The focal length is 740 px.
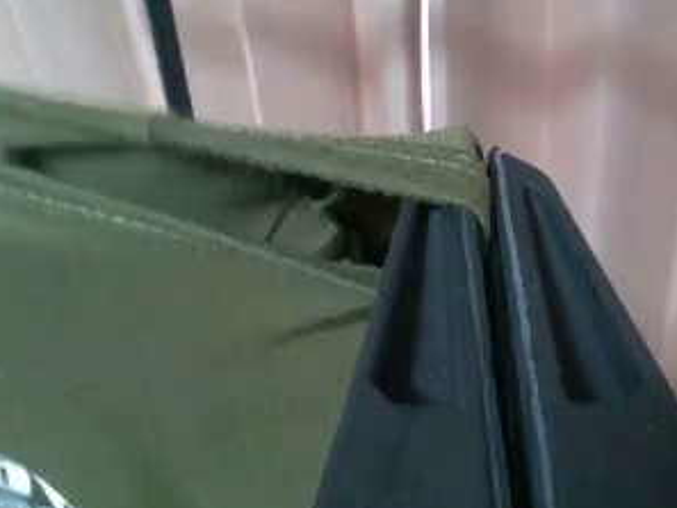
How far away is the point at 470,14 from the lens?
2.126ft

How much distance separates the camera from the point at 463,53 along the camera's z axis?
26.60 inches

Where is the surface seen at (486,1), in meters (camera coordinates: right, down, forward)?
(0.132, -0.225, 0.636)

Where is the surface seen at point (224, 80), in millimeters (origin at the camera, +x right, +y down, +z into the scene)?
(-123, -191, 825)

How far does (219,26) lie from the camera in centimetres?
77.0

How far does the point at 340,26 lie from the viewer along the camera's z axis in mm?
717

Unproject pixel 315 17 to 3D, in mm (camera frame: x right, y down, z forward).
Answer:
(-21, -230, 713)

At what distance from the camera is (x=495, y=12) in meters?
0.640

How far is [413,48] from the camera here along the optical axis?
2.275ft

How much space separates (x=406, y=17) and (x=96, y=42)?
0.379 metres

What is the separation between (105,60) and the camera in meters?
0.867

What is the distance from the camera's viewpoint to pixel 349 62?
2.442 ft

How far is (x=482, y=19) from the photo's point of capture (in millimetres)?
649
